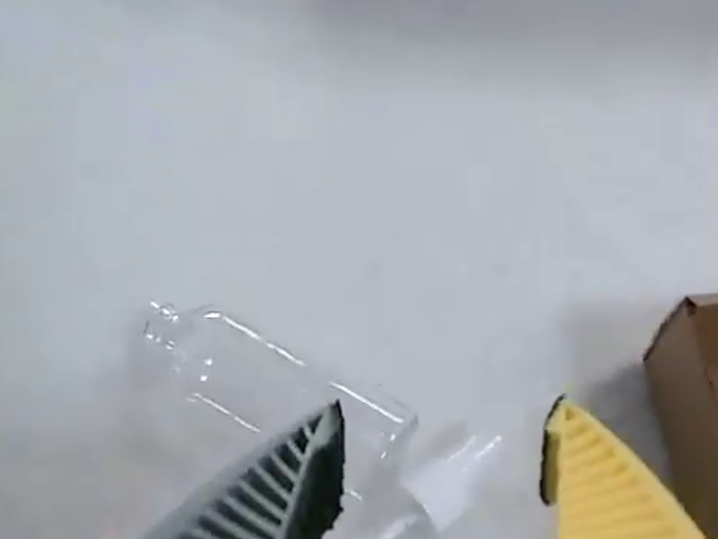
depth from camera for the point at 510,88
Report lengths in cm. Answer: Somewhere near 36.3 centimetres.
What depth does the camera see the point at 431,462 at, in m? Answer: Estimated at 0.255 metres.
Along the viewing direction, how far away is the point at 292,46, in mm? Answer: The point at 292,46 sits about 382 millimetres away.
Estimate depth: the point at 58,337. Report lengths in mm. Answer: About 288 millimetres from the camera.
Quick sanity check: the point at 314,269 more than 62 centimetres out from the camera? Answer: Nope.
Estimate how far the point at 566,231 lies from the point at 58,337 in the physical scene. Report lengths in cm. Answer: I get 22.6 centimetres.
